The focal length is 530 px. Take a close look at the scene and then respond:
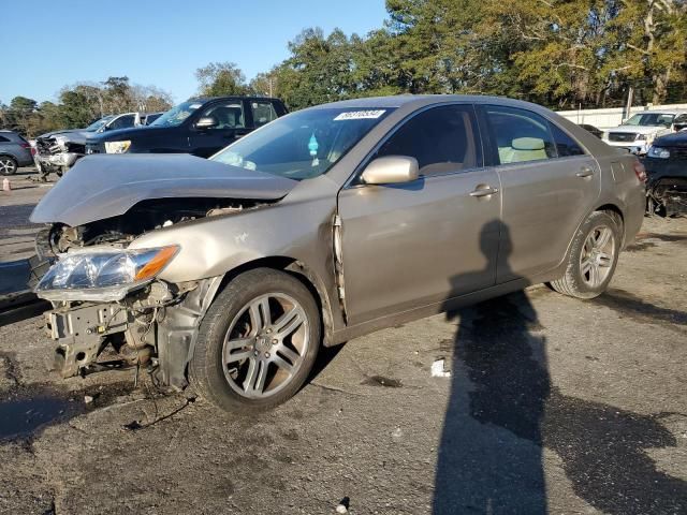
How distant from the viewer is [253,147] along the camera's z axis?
4.00 meters

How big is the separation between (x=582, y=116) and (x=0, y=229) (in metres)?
34.3

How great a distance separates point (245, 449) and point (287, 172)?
171 centimetres

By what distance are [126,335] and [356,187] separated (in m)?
1.54

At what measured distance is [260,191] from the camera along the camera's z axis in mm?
2902

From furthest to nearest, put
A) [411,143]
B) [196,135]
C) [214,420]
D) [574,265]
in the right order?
[196,135], [574,265], [411,143], [214,420]

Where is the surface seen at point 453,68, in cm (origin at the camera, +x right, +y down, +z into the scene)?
(930, -1601, 4438)

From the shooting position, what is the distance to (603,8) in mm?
30844

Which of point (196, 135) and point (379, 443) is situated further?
point (196, 135)

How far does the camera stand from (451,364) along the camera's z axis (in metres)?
3.55

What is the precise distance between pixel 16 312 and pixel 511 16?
36000 millimetres

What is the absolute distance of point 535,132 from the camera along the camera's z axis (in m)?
4.30

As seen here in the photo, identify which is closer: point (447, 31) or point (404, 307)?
point (404, 307)

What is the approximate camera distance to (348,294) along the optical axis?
314 centimetres

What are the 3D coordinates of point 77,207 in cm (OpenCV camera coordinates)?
(-135, -25, 268)

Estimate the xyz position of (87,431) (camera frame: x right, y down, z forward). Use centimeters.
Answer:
(-138, 94, 284)

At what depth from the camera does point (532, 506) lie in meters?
2.22

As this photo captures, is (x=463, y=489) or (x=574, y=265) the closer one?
(x=463, y=489)

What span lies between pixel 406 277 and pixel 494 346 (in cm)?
98

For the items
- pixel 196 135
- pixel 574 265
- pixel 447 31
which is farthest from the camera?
pixel 447 31

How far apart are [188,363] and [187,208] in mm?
830

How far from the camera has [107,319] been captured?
8.77 ft

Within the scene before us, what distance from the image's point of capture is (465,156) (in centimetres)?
373
